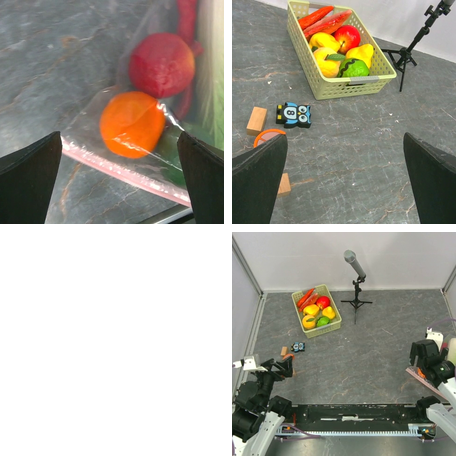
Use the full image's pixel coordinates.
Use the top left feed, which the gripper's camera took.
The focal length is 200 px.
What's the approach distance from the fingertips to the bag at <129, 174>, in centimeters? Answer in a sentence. Along where the gripper points, the separation between its tips and the bag at <129, 174> is 0.9 centimeters.
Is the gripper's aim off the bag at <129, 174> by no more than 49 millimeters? No.
